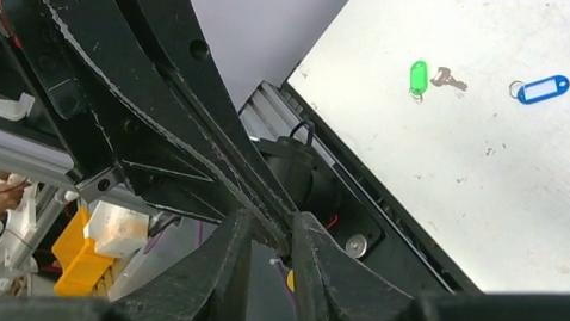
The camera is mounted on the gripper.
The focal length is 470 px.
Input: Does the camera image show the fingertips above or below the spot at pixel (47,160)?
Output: below
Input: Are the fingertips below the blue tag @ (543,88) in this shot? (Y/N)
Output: Y
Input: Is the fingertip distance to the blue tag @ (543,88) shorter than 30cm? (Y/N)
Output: N
